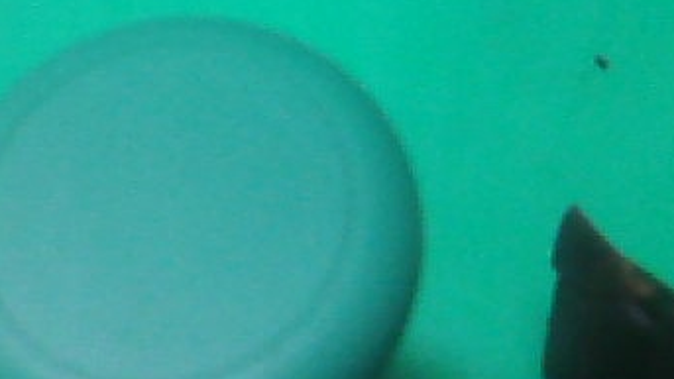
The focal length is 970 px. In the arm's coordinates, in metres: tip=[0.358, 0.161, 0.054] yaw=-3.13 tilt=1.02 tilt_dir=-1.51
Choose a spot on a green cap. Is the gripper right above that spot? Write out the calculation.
Green cap: at (175, 242)
Where the gripper would land: (234, 327)
Offset right in the image: about 0.000 m
Offset up in the image: about -0.012 m, ignoring height (the point only appears above the landing spot because of the viewpoint)
Image right, in the arm's axes = (cos(yaw), sin(yaw)) = (cos(-3.13), sin(-3.13)) = (-1.000, -0.012)
Image up, in the arm's axes = (-sin(yaw), cos(yaw)) = (0.012, -1.000)
Move = offset right * image right + offset up * image up = 0.000 * (-1.000, -0.012) + (-0.012) * (0.012, -1.000) = (0.000, 0.012) m
Goal = tip + move = (0.358, 0.161) + (0.000, 0.012) = (0.358, 0.173) m
Length of the move = sqrt(0.000^2 + 0.012^2) = 0.012 m
Lined up (within 0.02 m)? 0.012 < 0.02, so yes
